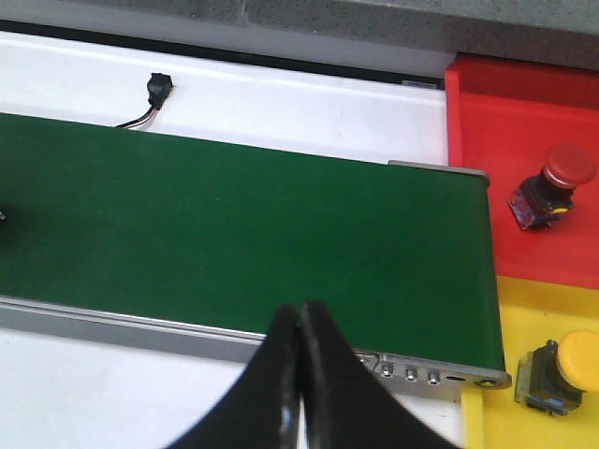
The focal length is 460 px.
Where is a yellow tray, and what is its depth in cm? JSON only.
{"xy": [539, 311], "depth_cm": 35.9}
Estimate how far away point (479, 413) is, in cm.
29.2
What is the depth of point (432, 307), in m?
0.291
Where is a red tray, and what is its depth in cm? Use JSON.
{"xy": [512, 109], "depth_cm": 48.2}
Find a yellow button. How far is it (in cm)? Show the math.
Location: (578, 346)
Endpoints: (577, 330), (577, 387)
Span in pixels = 387 - 330 = 57 px
Actual span ≈ 3.4 cm
Depth = focal length · actual span / span in pixels = 460 · 3.4 / 57 = 27.4 cm
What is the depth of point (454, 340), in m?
0.280
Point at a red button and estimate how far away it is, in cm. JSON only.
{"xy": [571, 166], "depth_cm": 34.8}
